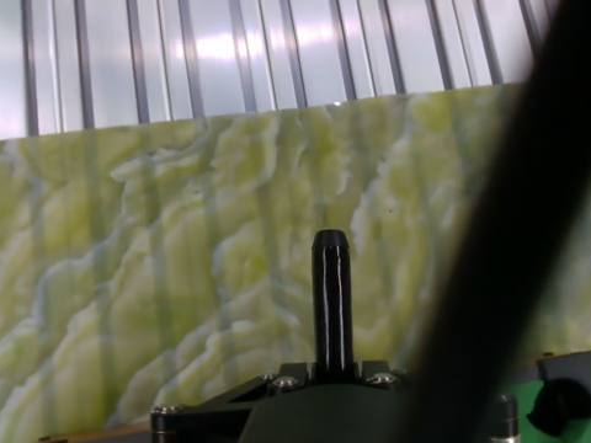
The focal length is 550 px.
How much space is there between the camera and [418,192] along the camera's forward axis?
422 mm

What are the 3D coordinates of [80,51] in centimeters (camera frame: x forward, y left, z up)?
(44.8, 16.5, 13.2)

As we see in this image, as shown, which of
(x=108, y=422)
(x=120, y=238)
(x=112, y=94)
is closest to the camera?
(x=108, y=422)

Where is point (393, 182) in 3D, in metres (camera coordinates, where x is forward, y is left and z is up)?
(0.424, -0.075, 0.030)

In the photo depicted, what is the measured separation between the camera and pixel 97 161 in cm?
42.6

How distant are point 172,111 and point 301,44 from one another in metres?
0.12

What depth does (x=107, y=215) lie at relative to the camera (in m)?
0.42

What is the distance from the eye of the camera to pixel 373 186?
0.42m

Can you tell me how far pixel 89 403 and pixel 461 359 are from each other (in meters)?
0.25

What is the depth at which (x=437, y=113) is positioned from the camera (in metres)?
0.44

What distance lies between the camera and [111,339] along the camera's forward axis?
15.62 inches

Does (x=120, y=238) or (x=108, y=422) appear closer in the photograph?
(x=108, y=422)

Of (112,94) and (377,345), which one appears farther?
(112,94)

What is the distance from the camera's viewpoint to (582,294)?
1.334 ft

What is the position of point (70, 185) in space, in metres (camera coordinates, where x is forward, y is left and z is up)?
(0.422, 0.163, 0.026)

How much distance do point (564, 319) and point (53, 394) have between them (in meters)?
0.37

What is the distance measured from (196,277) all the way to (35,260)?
112 millimetres

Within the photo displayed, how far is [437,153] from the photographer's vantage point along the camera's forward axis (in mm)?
430

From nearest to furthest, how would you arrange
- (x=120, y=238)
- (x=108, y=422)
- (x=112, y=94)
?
(x=108, y=422)
(x=120, y=238)
(x=112, y=94)

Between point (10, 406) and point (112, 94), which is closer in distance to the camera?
point (10, 406)

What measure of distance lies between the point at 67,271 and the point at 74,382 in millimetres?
77

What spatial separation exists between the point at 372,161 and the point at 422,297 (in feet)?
0.36

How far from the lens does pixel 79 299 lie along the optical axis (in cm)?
40.2
